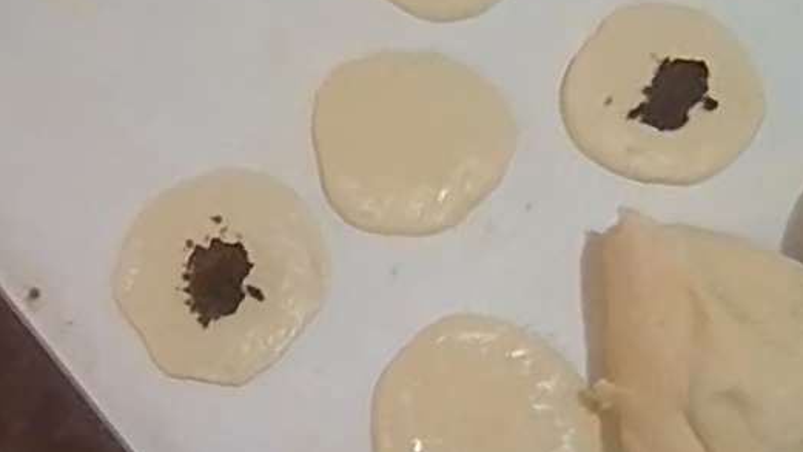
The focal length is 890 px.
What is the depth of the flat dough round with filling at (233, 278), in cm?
56.7
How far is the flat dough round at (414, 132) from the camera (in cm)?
59.3
